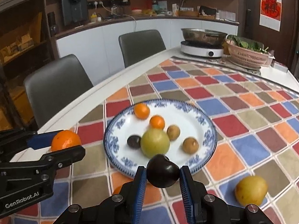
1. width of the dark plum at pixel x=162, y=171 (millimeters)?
29 mm.
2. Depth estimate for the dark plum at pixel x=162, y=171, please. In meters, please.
0.120 m.
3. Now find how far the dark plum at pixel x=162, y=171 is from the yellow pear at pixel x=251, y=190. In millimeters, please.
130 mm.
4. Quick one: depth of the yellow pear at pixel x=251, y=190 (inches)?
6.2 in.
